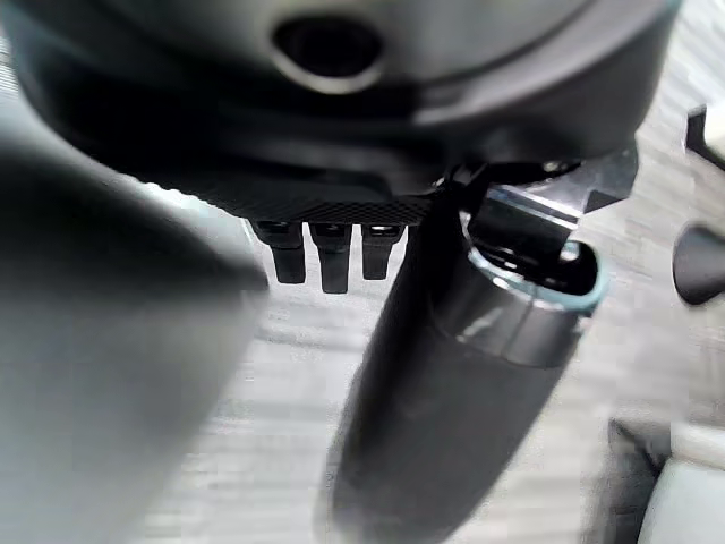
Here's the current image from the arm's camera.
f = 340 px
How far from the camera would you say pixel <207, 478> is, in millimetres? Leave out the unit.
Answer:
536
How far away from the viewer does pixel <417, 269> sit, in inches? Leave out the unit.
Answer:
3.2
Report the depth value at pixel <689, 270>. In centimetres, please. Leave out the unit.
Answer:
94.8
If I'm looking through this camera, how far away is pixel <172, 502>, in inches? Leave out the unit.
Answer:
20.5
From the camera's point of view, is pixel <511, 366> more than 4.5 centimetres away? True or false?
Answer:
True.
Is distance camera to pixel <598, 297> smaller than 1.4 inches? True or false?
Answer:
False.
